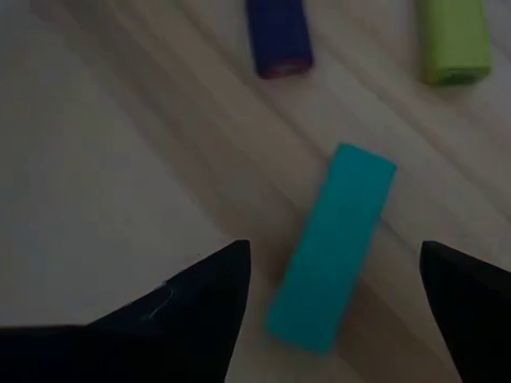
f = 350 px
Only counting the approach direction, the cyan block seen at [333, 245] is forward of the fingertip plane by 0.6 inches.
